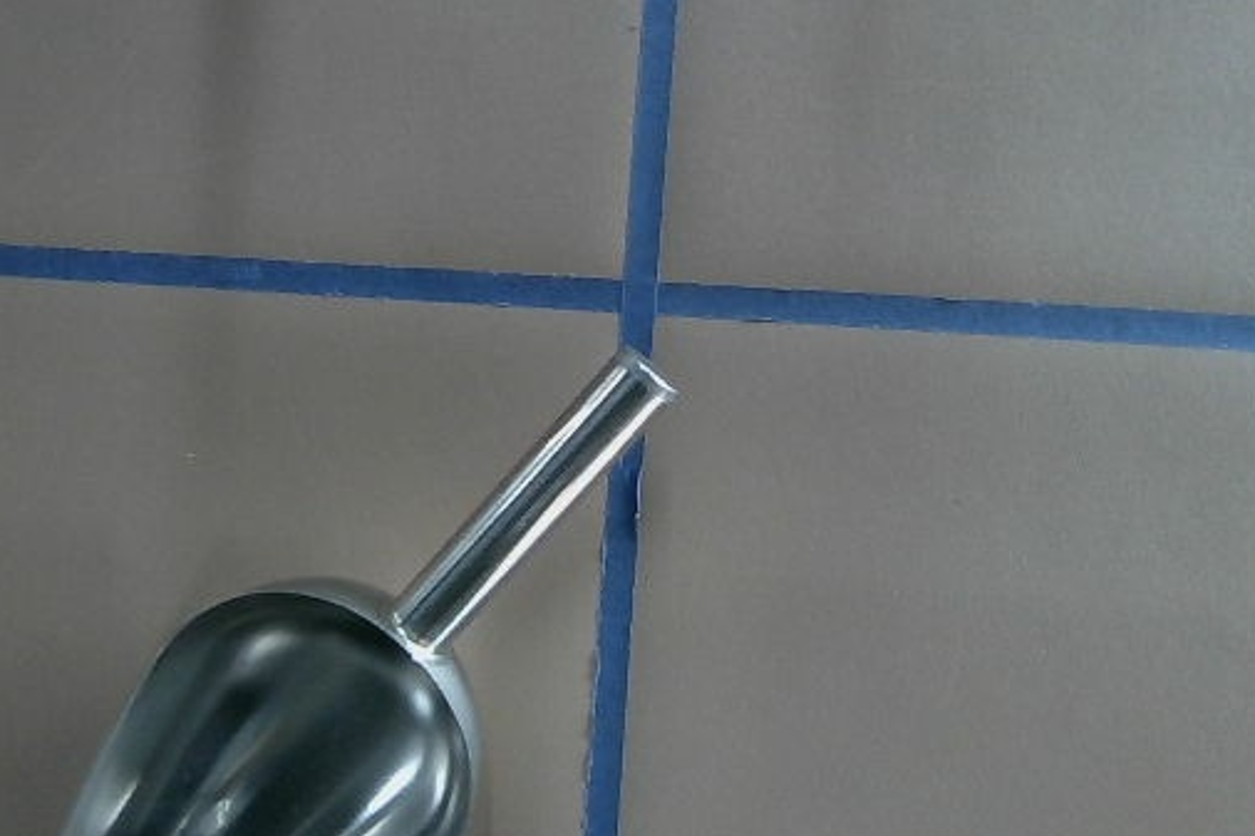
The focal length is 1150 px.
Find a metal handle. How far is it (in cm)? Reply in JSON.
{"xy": [591, 435], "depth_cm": 28.7}
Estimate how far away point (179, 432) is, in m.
0.35
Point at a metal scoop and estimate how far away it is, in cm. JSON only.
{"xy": [276, 795], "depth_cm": 31.5}
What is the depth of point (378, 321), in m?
0.35
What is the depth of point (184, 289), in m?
0.35
